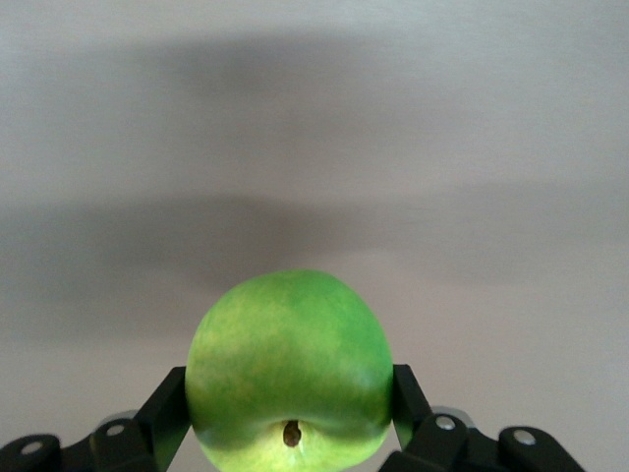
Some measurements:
Prompt: With the spot at pixel (351, 360) as zero, what's the depth of the spot at pixel (103, 339)? Measure in cm.
Response: 21.6 centimetres

Prompt: Is the small round green apple near (290, 383) nearer to the point the photo was taken from than the plain bench near (314, 128)? (yes/no)
Response: yes

Prompt: I'm trying to tell which is farther from the camera, the spot at pixel (36, 147) or the spot at pixel (367, 380).
Response: the spot at pixel (36, 147)

Prompt: farther from camera: the spot at pixel (36, 88) than the spot at pixel (476, 285)? (yes/no)
Response: no

Prompt: What's the range from the camera to the spot at pixel (154, 229)? Measure in cm.
Response: 29.1 centimetres

Prompt: how far away is the plain bench near (314, 128) from the spot at pixel (103, 339)
Measure in cm.
Response: 27.5 centimetres

